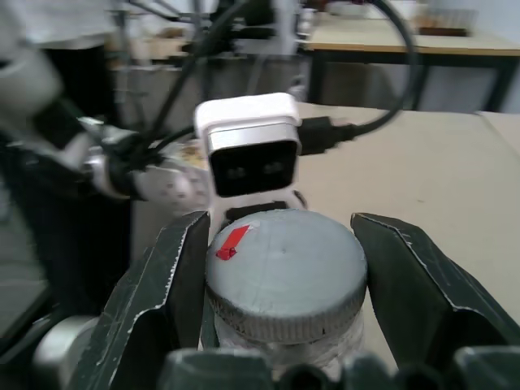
1. gripper aperture needed for the grey lid at [291, 286]?
approx. 42 millimetres
